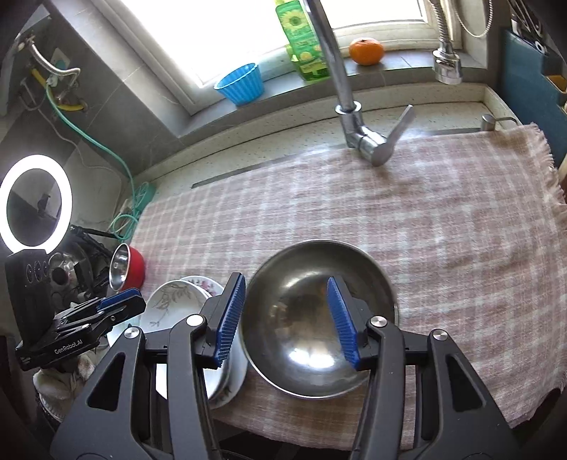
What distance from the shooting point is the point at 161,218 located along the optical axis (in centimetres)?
46.9

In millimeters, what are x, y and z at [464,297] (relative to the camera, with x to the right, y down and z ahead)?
(200, 83, 172)

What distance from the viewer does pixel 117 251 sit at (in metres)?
0.404

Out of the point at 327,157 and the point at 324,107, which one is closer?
the point at 327,157

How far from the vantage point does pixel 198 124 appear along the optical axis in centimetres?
51.0

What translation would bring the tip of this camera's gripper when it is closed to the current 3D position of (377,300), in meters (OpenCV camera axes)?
(0.078, 0.029, 0.037)

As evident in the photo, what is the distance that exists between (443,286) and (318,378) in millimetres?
166

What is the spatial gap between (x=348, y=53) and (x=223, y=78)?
0.306 metres

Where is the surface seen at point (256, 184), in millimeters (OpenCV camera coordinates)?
(-49, -69, 379)

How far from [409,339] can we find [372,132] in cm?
27.7

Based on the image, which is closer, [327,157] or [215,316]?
[215,316]

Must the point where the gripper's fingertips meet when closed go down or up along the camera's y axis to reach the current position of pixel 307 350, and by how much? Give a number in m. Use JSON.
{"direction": "down", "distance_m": 0.083}

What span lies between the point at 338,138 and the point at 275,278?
310 millimetres

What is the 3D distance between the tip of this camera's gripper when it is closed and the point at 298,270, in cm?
8.6

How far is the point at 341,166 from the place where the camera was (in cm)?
32.1

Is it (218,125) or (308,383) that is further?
(218,125)

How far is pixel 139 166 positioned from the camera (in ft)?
2.063

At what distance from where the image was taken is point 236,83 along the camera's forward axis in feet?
1.261

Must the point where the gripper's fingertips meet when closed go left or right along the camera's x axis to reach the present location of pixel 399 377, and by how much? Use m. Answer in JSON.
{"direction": "right", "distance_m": 0.033}

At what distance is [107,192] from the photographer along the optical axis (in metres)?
0.600

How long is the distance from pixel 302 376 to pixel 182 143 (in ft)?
1.994

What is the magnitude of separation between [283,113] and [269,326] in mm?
416

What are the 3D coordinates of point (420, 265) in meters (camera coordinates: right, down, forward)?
(0.155, 0.047, 0.211)

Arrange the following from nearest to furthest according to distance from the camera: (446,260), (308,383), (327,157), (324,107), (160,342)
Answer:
(160,342)
(308,383)
(446,260)
(327,157)
(324,107)

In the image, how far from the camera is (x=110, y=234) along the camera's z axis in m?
0.548

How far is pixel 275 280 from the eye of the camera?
213 millimetres

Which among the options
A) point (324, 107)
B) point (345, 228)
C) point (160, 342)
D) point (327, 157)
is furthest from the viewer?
point (324, 107)
